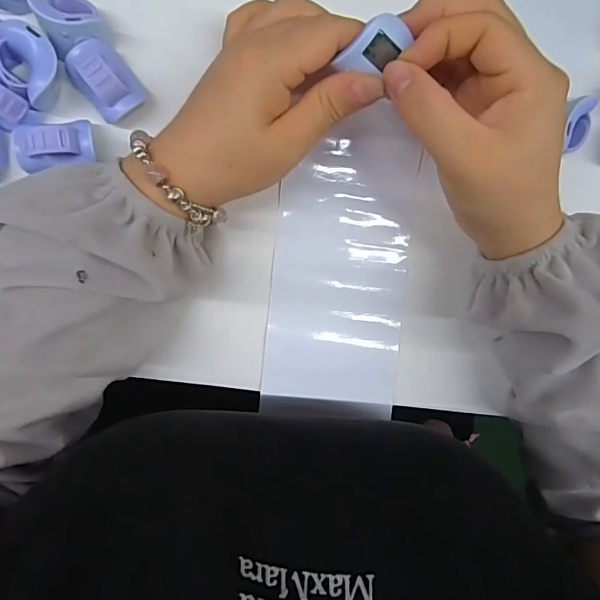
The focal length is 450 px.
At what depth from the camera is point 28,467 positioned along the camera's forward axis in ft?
0.795

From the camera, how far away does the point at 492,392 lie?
298 millimetres

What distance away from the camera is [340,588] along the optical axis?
0.557 ft

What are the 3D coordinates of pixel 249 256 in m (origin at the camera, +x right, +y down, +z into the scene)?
(-0.031, -0.028, 0.285)

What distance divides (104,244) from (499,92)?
19.2 centimetres

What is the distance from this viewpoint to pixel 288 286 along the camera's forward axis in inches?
11.40

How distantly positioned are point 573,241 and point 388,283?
11.0 centimetres

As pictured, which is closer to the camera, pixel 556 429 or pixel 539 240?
pixel 539 240

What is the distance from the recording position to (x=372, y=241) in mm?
288

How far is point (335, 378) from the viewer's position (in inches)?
11.82

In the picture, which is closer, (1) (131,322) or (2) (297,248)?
(1) (131,322)

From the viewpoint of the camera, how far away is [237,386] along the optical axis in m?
0.295

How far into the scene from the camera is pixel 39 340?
0.724 ft

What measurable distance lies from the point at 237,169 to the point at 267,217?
66 mm

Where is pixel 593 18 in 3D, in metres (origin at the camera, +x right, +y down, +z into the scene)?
(0.193, -0.185, 0.279)

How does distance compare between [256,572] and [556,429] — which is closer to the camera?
[256,572]

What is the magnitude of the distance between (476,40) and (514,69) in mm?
21

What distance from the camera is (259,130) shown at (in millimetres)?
209

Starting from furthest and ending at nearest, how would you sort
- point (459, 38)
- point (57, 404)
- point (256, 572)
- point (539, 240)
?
1. point (57, 404)
2. point (539, 240)
3. point (459, 38)
4. point (256, 572)

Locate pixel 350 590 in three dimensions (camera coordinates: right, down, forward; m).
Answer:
(0.018, 0.104, 0.169)

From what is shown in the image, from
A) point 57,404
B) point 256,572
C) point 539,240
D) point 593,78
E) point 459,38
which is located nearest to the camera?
point 256,572

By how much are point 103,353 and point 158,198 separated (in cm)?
8.7

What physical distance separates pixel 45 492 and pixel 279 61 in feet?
0.795
